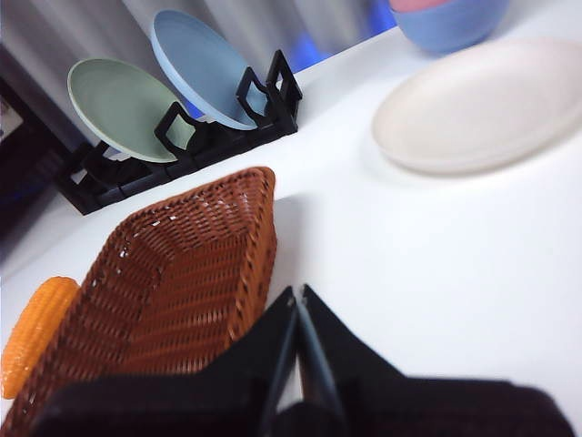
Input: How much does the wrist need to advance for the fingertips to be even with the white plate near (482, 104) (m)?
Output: Around 0.321 metres forward.
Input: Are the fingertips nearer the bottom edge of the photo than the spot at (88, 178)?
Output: Yes.
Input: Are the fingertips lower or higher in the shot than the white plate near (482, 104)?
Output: The fingertips are lower in the shot.
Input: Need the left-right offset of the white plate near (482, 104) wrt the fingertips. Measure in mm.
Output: 190 millimetres to the right, more or less.
